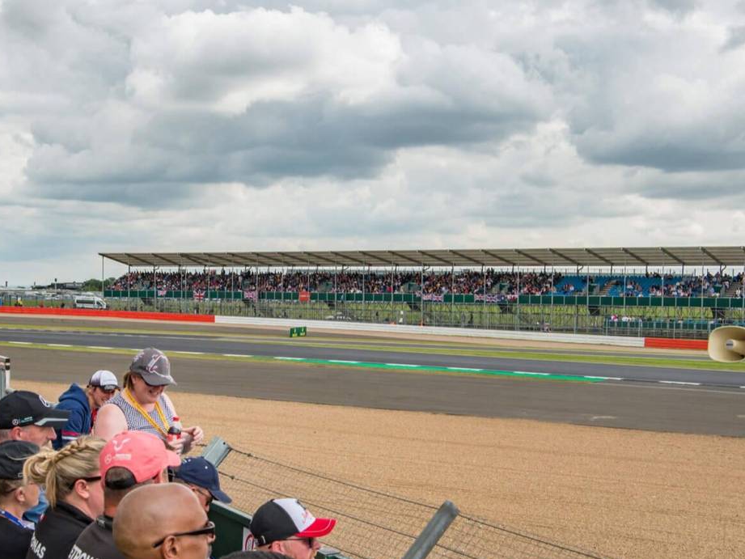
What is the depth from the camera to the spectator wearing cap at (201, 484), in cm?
421.1
